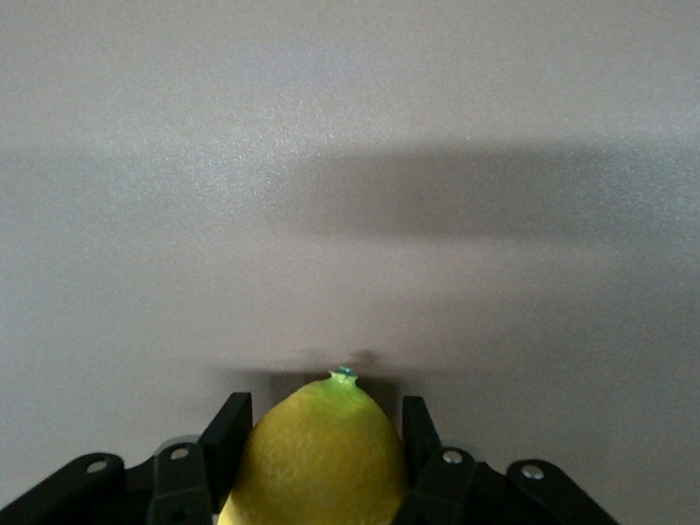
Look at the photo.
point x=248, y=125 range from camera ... 14.6 centimetres
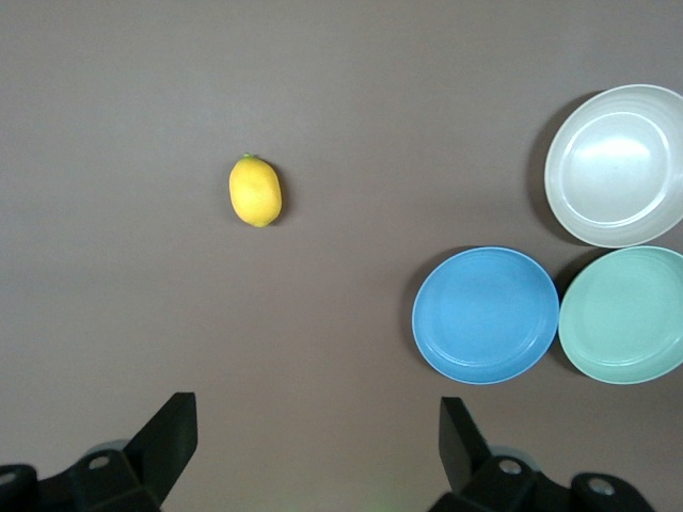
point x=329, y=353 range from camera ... 60.6 centimetres
